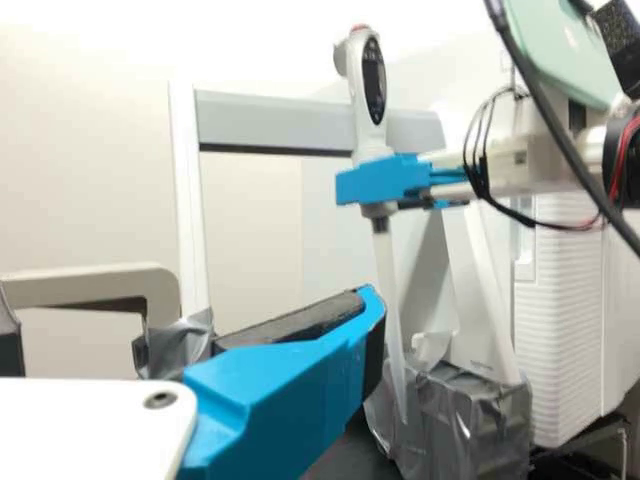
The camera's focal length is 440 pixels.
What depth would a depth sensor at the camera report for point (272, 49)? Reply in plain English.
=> Point (272, 49) appears at a camera distance of 90.8 cm.
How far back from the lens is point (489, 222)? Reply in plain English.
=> The camera depth at point (489, 222) is 45.4 cm.
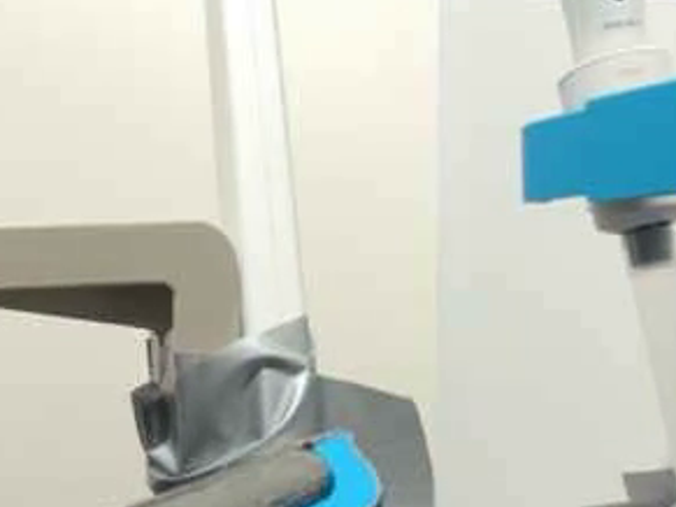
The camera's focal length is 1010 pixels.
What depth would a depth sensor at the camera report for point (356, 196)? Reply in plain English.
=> Point (356, 196) appears at a camera distance of 109.1 cm.
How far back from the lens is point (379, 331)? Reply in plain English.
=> The camera depth at point (379, 331) is 109.1 cm.
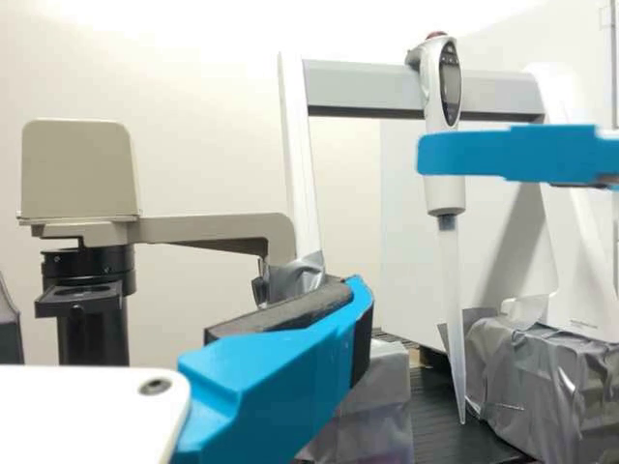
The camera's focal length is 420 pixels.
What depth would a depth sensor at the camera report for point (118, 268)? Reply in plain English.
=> Point (118, 268) appears at a camera distance of 30.9 cm.
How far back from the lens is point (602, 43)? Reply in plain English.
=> The camera depth at point (602, 43) is 41.5 cm.
